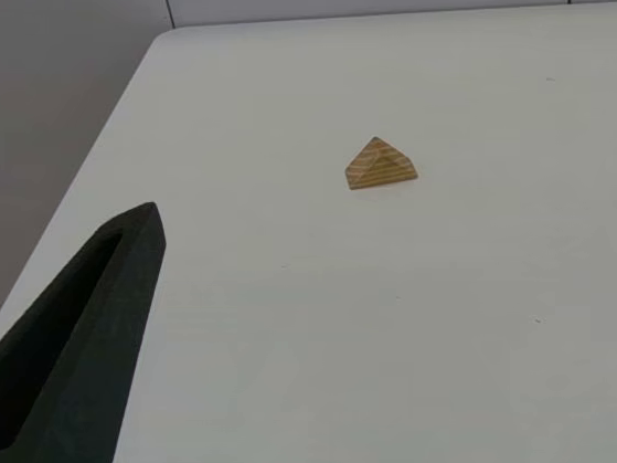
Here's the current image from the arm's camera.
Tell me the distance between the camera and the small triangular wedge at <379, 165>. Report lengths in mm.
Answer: About 493 millimeters.
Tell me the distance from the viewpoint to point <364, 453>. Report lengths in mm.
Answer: About 333 millimeters.
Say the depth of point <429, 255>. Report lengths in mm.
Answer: About 434 millimeters.
